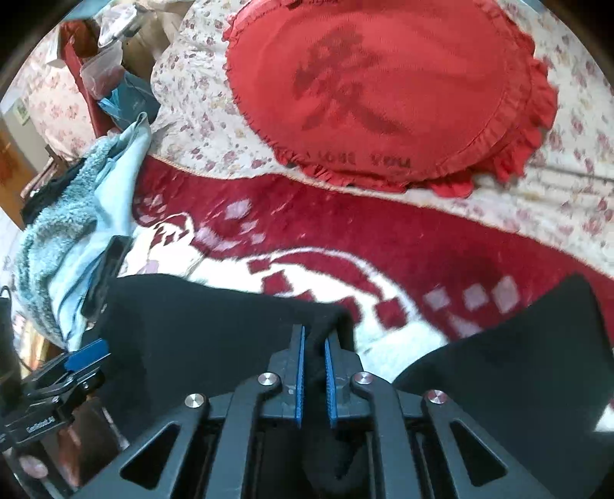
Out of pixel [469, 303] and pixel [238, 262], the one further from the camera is pixel [238, 262].
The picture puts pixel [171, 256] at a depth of 25 cm.
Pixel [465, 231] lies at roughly 17 cm from the camera.
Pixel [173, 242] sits 27 cm from the camera.
